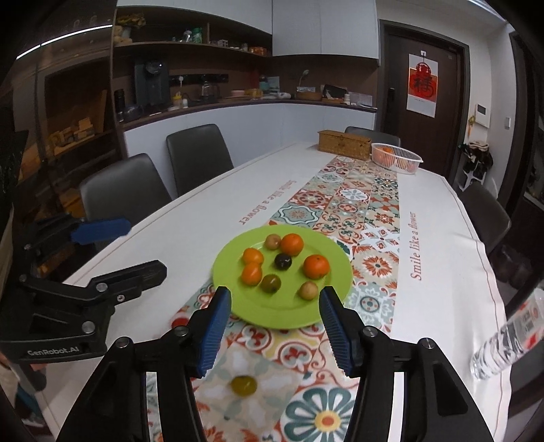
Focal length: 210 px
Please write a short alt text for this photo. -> A robot gripper reaches over a dining table with a round plate of small fruits on a patterned runner.
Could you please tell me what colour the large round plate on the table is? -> Bright green
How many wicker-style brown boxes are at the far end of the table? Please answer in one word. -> One
Give the depth of the yellow-green fruit seen at (243, 385) relative to the camera. -> 0.176 m.
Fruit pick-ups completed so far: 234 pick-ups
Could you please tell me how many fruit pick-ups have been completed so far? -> 234 pick-ups
